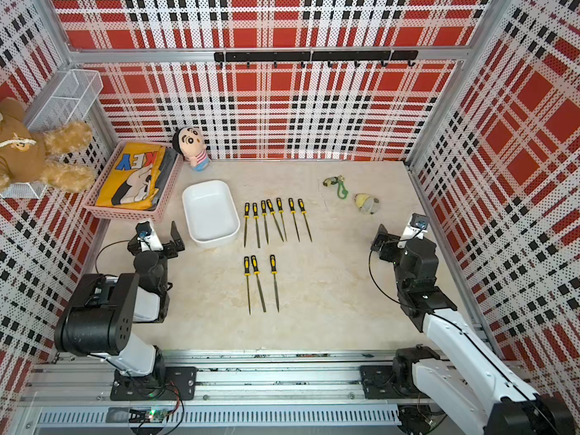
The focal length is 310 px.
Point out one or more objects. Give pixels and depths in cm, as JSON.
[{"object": "black yellow file tool", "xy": [247, 208], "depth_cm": 108.1}, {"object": "green camouflage keychain toy", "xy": [336, 180], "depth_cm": 115.7}, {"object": "brown teddy bear", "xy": [2, 150], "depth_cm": 55.9}]
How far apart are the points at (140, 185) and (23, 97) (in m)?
0.406
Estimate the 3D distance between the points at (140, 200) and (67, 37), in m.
0.517
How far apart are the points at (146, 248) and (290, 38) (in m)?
0.722
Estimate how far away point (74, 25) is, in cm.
86.5
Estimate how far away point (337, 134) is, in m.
1.210
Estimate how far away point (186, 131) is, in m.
1.122
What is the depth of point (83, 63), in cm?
93.0
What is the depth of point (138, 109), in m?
1.095
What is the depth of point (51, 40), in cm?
86.2
